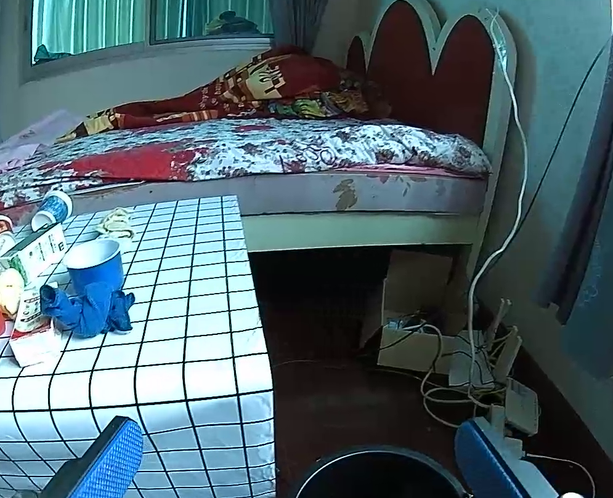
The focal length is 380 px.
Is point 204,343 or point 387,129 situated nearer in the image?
point 204,343

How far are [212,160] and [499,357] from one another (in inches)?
33.57

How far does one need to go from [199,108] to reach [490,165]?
4.141 feet

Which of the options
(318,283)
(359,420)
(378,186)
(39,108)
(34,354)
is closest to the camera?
(34,354)

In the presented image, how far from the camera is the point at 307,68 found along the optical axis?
1535 millimetres

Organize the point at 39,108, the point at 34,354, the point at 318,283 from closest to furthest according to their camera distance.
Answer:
1. the point at 34,354
2. the point at 318,283
3. the point at 39,108

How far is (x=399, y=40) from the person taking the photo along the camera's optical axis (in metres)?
1.40

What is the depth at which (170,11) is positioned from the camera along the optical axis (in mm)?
1898

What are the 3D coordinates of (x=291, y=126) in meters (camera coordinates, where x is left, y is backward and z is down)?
(0.050, -1.248, -0.421)

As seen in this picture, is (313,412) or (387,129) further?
(387,129)

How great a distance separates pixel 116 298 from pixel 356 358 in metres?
0.73

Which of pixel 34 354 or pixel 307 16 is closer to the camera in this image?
pixel 34 354

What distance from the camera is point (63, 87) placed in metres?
1.78

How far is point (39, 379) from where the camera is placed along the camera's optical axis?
28.1 cm

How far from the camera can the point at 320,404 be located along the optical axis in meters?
0.82

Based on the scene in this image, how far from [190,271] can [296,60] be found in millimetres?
1460

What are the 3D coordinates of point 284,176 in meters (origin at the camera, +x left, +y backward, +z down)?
(0.049, -0.847, -0.164)

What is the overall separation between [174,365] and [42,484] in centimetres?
26.0

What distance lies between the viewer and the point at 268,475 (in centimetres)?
36.7

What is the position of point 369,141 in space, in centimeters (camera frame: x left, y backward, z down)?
(-15.5, -91.3, -27.0)

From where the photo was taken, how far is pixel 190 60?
1.95 m

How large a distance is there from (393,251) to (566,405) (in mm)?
646

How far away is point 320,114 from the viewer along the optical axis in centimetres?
149.8
